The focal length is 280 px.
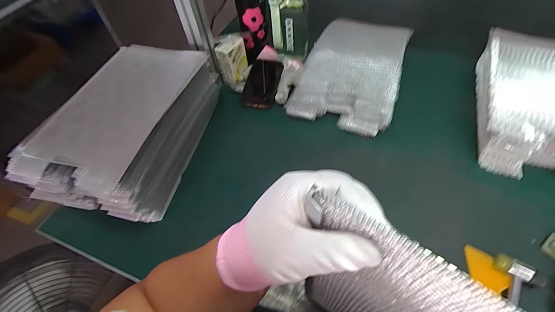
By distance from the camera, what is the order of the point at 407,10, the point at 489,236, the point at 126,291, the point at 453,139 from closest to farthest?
the point at 126,291 → the point at 489,236 → the point at 453,139 → the point at 407,10

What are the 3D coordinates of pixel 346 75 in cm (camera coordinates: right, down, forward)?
(15.2, -17.8, 61.2)

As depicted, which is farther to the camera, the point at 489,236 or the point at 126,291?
the point at 489,236

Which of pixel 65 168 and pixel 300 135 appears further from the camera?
pixel 300 135

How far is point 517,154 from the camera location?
497 millimetres

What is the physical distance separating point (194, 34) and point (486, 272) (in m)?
0.708

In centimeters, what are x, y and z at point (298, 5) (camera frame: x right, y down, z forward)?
(5.1, -35.4, 65.9)

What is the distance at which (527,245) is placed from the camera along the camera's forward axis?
0.447m

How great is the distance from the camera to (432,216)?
19.37 inches

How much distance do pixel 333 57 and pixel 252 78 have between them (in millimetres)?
302

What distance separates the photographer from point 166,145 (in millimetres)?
524

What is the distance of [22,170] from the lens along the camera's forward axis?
0.481 m

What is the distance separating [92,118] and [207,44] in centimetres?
29.1

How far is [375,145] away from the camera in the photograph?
0.581m

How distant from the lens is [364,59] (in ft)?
2.019

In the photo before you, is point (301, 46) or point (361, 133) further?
point (301, 46)

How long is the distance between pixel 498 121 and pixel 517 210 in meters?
0.160

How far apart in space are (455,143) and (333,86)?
29.3 cm

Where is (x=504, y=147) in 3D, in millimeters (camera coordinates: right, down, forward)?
(411, -16, 499)

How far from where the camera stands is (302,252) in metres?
0.177

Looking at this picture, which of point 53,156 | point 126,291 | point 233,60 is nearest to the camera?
point 126,291

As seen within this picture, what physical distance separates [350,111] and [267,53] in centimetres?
31.6

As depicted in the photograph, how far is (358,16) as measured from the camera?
0.880 meters
